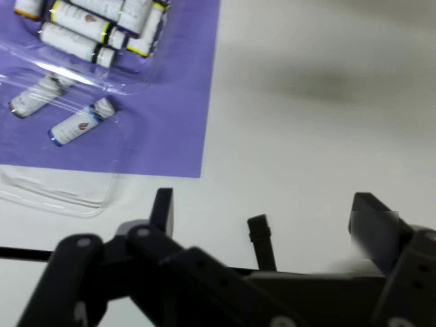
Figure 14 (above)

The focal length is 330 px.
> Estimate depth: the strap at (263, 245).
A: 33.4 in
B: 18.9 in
B
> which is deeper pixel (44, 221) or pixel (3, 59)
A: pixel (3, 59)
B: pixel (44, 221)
B
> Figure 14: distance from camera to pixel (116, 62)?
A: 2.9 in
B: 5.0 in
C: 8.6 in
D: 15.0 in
D
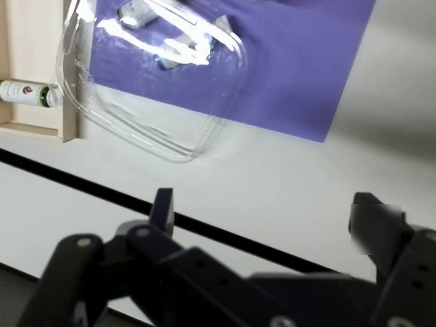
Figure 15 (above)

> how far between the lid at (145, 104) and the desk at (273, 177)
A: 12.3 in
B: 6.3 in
B
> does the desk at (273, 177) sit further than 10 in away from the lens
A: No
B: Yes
B
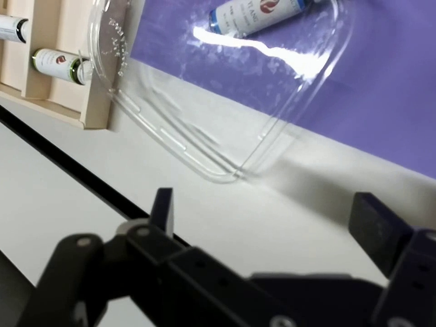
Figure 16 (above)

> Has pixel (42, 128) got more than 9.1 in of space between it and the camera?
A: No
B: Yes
B
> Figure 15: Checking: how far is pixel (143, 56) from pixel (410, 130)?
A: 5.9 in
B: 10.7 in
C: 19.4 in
B
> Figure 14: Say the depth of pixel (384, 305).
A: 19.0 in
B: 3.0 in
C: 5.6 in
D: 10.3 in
B
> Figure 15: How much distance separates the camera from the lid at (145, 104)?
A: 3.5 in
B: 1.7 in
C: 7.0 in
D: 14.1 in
D
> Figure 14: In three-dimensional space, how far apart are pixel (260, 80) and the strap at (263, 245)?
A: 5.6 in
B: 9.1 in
B
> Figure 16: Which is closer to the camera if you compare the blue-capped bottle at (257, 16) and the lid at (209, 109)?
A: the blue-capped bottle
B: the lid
A
